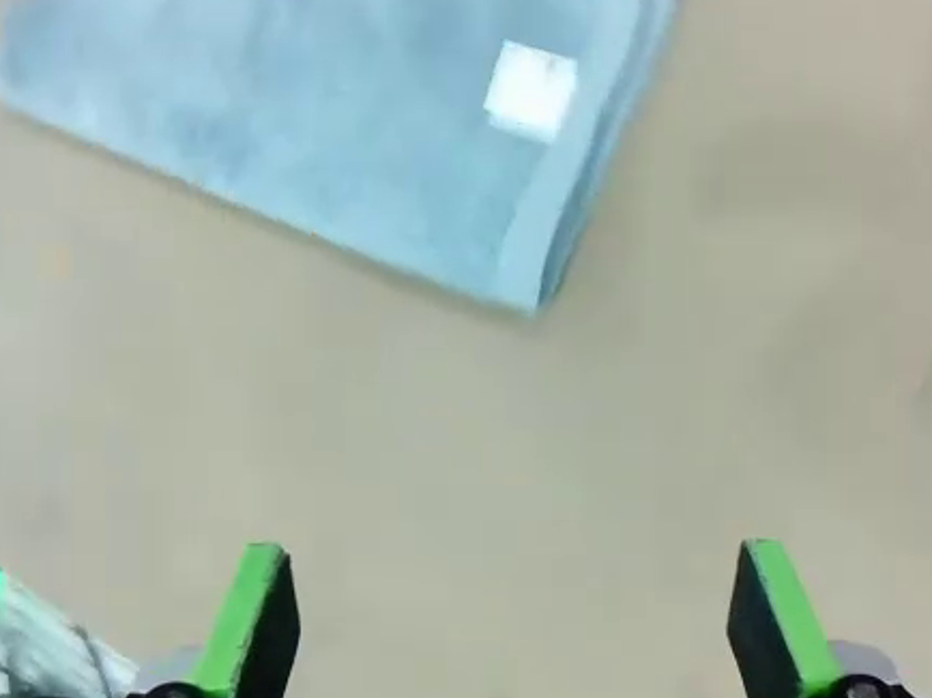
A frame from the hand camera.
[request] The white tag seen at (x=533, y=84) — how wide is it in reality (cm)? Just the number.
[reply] 3.4
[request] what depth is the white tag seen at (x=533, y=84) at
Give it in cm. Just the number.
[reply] 32.0
